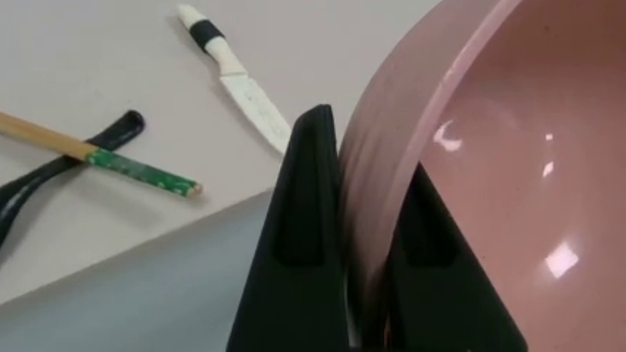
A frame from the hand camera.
If I'm looking through this camera, how far away is the spot at pixel (x=13, y=47)? Answer: 374 mm
What depth does the camera see the spot at pixel (x=522, y=223) at? Answer: 160 mm
Need the farther of the spot at pixel (x=21, y=165) and the spot at pixel (x=263, y=71) from the camera. Answer: The spot at pixel (x=263, y=71)
Where along the depth axis is the spot at pixel (x=31, y=113), counting from the camera? Answer: 339 mm
From where this photo was taken, how far away is the spot at pixel (x=164, y=211)? Answer: 315 mm
Would you say the spot at pixel (x=57, y=260) sits under 400 mm away from the camera? Reply YES or NO. Answer: YES
